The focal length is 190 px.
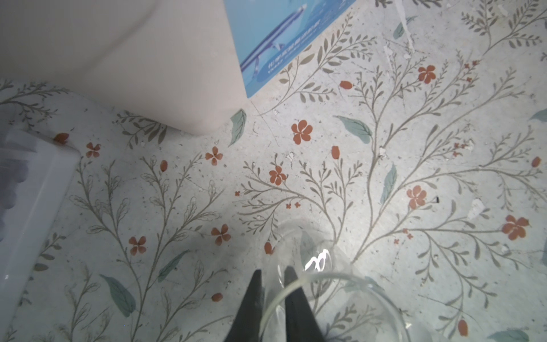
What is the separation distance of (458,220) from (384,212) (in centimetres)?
5.5

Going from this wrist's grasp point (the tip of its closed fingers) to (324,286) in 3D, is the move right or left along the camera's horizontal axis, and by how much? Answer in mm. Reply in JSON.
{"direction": "right", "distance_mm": 37}

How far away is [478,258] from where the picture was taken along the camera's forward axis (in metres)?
0.14

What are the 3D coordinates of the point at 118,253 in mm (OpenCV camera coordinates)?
(-115, 57, 142)

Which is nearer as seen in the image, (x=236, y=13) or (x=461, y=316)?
(x=236, y=13)

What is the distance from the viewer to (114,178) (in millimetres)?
145

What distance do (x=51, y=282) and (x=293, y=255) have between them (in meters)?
0.18

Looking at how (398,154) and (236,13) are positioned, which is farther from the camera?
(398,154)

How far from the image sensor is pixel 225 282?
14.0 centimetres

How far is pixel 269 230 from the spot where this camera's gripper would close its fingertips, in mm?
49

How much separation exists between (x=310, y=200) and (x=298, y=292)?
7.3 cm

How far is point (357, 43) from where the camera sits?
5.84 inches

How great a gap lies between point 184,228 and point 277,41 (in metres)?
0.13

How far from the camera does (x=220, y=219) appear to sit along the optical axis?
0.14m

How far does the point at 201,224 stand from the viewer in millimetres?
142

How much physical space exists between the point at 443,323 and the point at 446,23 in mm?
210

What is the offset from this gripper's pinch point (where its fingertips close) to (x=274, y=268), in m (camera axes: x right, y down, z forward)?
(0.001, 0.015, 0.046)

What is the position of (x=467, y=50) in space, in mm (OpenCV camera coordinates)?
(149, -87, 147)

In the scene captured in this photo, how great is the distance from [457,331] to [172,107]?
22.6cm

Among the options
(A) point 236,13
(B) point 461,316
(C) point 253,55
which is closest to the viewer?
(A) point 236,13

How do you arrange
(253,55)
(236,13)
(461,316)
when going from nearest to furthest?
(236,13) → (253,55) → (461,316)

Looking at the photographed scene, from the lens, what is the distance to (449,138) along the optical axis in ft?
0.47

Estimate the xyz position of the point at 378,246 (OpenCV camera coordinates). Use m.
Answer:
(0.077, 0.052, 0.141)

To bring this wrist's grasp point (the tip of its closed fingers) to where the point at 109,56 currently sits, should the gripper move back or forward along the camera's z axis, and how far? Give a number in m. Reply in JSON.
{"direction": "back", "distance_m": 0.049}

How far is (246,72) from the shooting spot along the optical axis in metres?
0.10

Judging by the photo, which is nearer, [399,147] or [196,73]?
[196,73]

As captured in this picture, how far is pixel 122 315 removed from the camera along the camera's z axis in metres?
0.14
